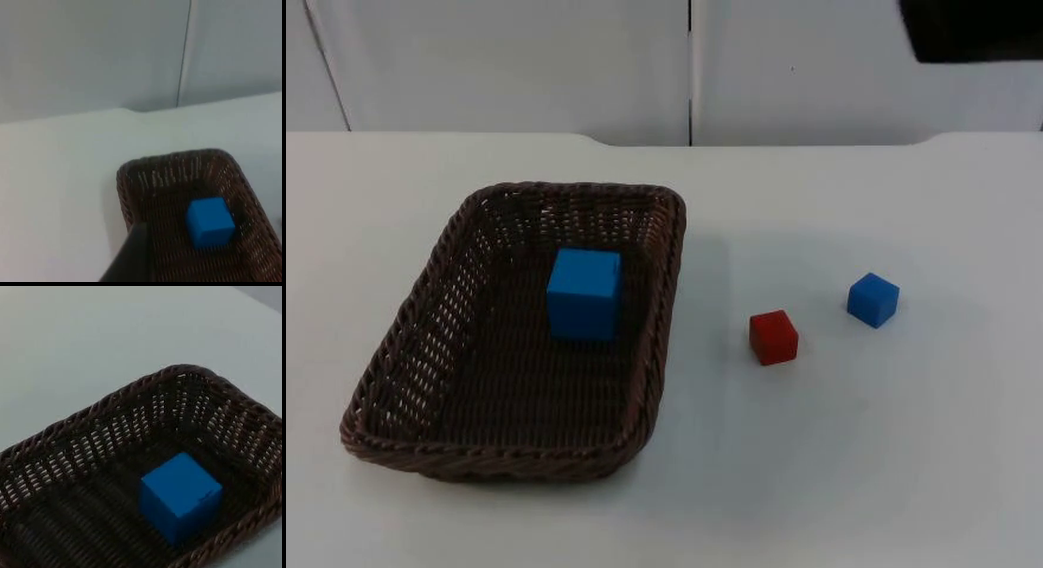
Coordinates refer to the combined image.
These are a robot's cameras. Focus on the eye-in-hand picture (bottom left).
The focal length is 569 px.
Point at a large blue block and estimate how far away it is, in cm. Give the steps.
Position in the image: (178, 496)
Edges: (151, 524), (206, 471)
Apparent span = sqrt((206 - 151)^2 + (524 - 471)^2) = 76 px
Actual span ≈ 6.8 cm
Distance = focal length * actual span / apparent span = 569 * 6.8 / 76 = 50.9 cm
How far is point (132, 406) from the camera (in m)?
0.568
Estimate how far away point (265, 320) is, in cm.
73.6
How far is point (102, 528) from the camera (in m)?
0.529
